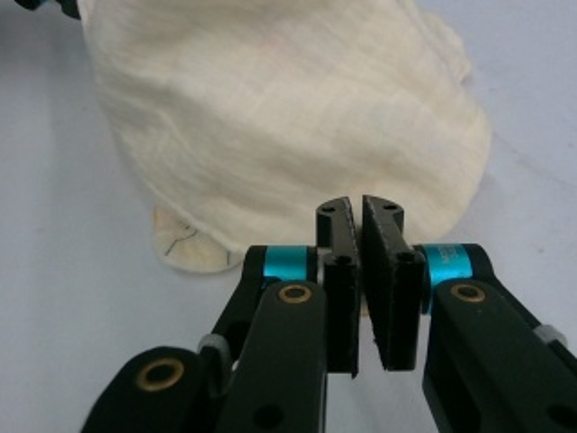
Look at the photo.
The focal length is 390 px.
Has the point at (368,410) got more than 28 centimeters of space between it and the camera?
no

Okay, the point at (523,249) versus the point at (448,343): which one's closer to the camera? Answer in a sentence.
Checking the point at (523,249) against the point at (448,343), the one with less depth is the point at (448,343).

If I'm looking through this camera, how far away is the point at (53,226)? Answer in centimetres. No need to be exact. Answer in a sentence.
The distance between the lens and the point at (53,226) is 19 centimeters.

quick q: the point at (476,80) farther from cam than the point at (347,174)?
yes

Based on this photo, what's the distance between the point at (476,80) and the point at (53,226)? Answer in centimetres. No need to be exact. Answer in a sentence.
Measured point to point, the point at (476,80) and the point at (53,226) are 24 centimeters apart.

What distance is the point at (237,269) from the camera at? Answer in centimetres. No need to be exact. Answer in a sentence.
The depth of the point at (237,269) is 16 centimeters.

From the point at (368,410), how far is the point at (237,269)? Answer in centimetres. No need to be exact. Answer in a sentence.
From the point at (368,410) to the point at (237,269) it is 7 centimeters.

